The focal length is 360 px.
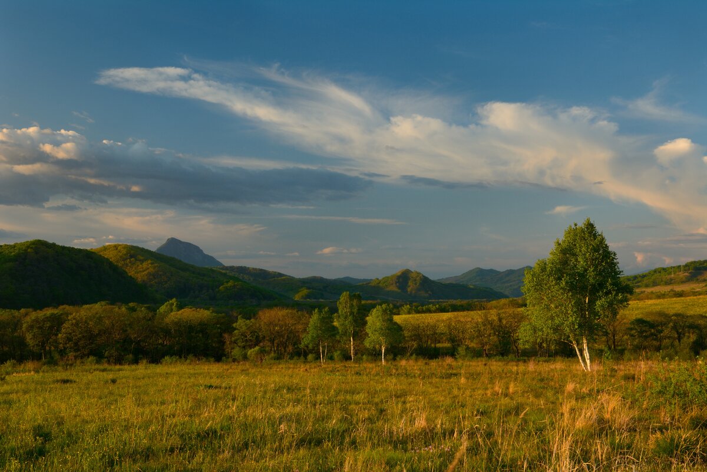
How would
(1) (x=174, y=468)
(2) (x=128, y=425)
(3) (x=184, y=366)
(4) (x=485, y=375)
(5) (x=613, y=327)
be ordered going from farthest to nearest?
(5) (x=613, y=327) > (3) (x=184, y=366) > (4) (x=485, y=375) > (2) (x=128, y=425) > (1) (x=174, y=468)

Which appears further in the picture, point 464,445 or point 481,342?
point 481,342

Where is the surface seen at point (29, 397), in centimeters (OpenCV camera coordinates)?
(-1408, 702, 1577)

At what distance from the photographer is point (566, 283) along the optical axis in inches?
1118

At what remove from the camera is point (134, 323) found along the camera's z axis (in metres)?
62.8

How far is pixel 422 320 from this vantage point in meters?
79.6

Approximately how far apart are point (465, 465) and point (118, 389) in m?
19.8

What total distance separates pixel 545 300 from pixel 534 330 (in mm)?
3803

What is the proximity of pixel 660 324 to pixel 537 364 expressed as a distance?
38078 millimetres

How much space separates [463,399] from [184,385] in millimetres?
14654

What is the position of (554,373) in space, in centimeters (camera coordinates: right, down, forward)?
(1468, 1002, 2658)

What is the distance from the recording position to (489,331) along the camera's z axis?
67.4 meters

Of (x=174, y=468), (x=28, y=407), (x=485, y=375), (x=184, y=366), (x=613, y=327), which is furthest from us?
(x=613, y=327)

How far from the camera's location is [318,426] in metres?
9.36

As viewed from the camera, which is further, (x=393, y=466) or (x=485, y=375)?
(x=485, y=375)

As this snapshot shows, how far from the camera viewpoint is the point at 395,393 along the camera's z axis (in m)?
16.4

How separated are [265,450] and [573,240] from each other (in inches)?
1217

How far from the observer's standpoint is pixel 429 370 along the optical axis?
32.0 metres

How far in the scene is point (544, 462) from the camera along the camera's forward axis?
691 centimetres

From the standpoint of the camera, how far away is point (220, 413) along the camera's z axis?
1067 centimetres

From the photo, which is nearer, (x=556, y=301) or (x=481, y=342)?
(x=556, y=301)

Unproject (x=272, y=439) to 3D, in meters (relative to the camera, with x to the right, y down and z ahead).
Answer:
(-1.86, 4.65, 8.33)

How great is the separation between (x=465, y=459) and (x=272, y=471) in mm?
3471
